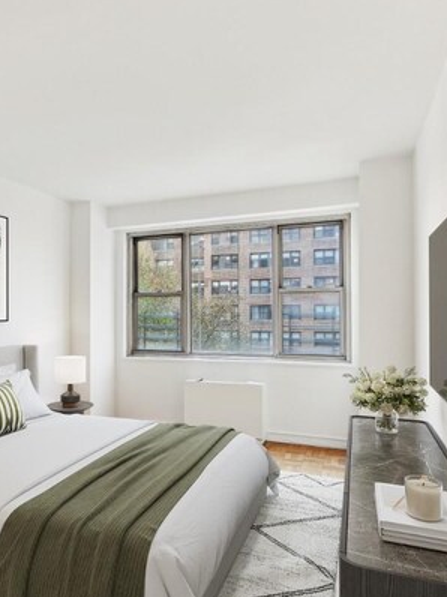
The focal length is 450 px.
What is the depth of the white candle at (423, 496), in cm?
147.7
